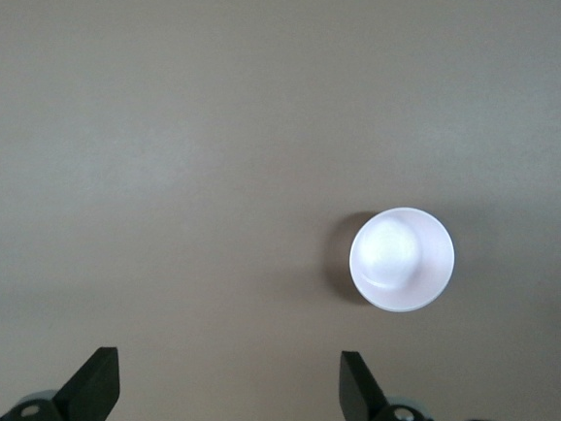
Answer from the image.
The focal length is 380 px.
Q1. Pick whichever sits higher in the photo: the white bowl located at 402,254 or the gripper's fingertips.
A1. the white bowl located at 402,254

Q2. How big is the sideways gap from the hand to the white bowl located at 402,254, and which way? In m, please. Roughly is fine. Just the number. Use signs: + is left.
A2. -0.20

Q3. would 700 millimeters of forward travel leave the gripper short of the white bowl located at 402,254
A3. no

